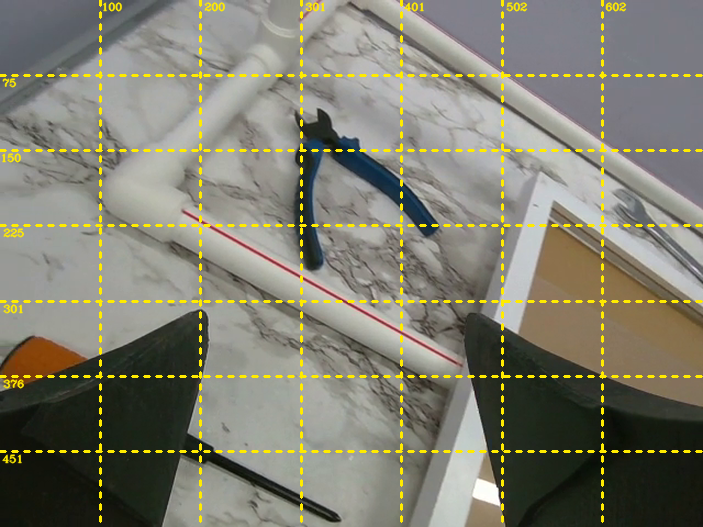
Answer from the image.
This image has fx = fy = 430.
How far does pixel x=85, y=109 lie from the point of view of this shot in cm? 29.8 cm
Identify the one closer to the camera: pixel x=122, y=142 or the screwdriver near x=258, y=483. The screwdriver near x=258, y=483
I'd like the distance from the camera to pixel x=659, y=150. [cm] 52.9 cm
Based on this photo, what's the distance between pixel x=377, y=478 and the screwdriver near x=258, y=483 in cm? 7.2 cm
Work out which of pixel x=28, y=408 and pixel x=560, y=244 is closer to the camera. Pixel x=28, y=408
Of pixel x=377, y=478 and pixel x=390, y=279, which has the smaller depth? Pixel x=377, y=478
